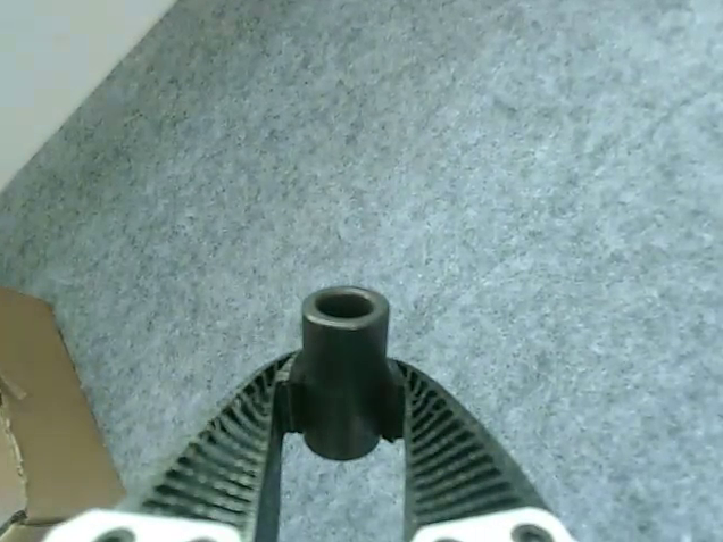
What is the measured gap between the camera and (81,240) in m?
0.319

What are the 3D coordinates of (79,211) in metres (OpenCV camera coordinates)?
(-0.178, -0.037, 0.330)

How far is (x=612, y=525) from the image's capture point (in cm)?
15.3

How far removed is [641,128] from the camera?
0.614 feet

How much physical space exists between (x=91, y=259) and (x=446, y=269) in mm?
220

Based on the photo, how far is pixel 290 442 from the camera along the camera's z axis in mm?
210

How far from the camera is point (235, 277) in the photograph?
252mm

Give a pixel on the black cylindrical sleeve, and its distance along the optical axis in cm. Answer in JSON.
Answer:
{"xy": [345, 327], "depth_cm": 10.1}

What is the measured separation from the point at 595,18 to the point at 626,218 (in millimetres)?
91

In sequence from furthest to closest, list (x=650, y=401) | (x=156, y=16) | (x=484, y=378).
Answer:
(x=156, y=16) → (x=484, y=378) → (x=650, y=401)

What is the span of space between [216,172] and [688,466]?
24.8 centimetres

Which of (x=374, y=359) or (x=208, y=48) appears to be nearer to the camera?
(x=374, y=359)

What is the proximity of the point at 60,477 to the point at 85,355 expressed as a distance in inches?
3.19

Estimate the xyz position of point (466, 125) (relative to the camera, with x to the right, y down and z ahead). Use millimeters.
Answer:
(46, -63, 222)

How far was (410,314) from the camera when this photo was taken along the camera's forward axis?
0.204 metres

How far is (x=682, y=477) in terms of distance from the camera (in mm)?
149

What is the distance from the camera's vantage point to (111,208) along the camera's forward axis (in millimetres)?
315

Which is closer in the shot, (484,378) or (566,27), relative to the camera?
(484,378)
